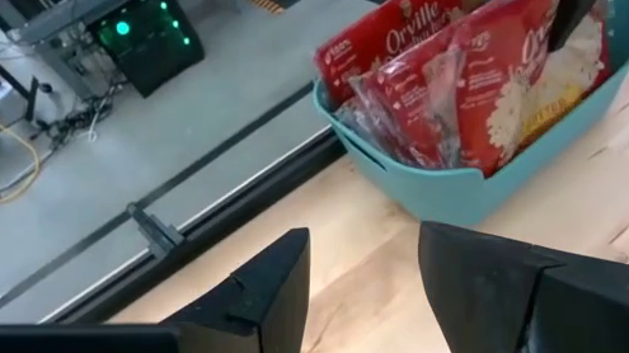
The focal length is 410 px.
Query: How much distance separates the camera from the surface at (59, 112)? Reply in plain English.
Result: The surface at (59, 112) appears at a camera distance of 8.3 ft.
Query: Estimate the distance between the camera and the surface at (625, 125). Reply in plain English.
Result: The surface at (625, 125) is at a depth of 0.9 ft.
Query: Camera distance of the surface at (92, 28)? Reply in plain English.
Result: The z-distance from the camera to the surface at (92, 28) is 7.0 ft.
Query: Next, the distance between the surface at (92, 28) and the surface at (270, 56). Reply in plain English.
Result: The 3D distance between the surface at (92, 28) and the surface at (270, 56) comes to 3.0 ft.
